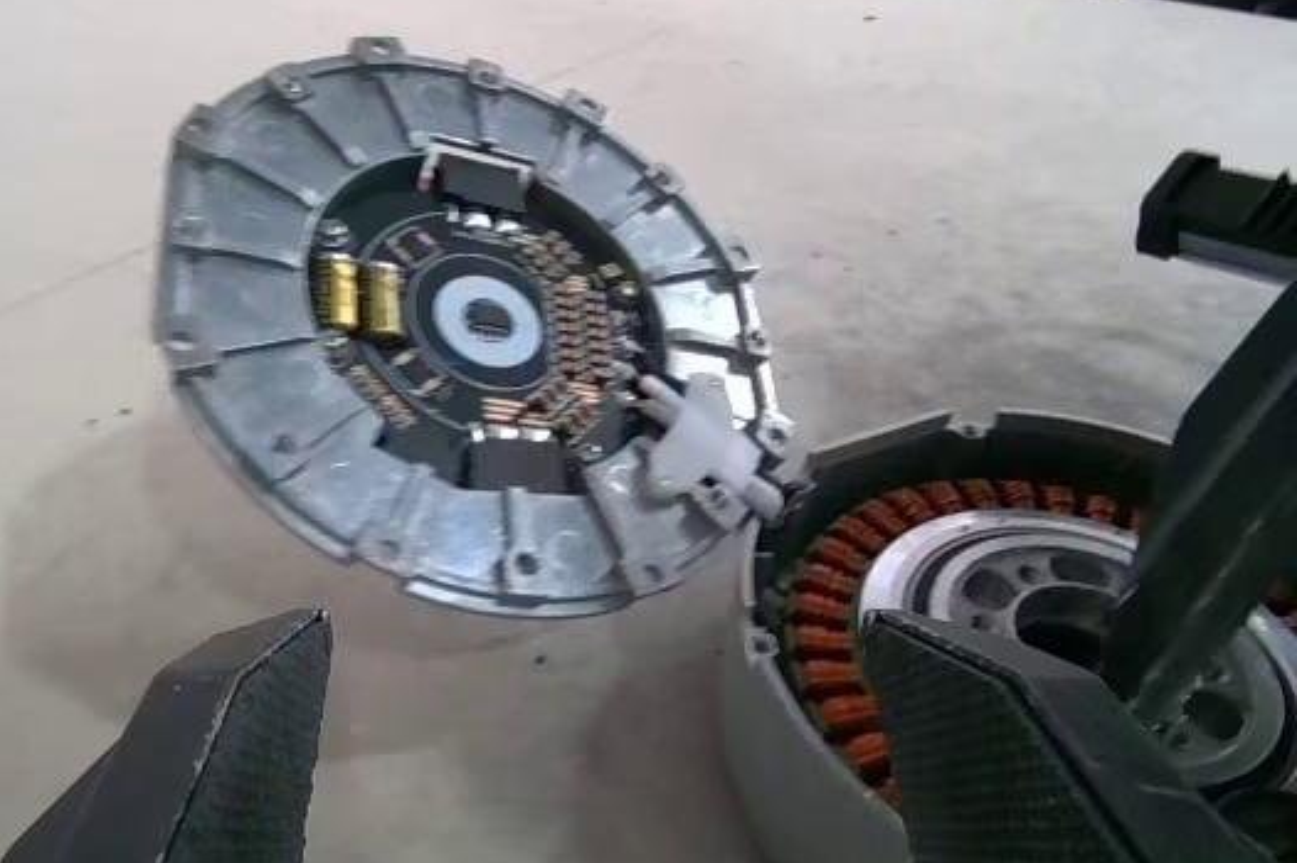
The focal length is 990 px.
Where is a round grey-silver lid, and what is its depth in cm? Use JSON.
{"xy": [422, 274], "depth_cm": 13.5}
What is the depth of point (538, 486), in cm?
12.8
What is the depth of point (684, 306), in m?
0.146
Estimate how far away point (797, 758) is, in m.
0.112
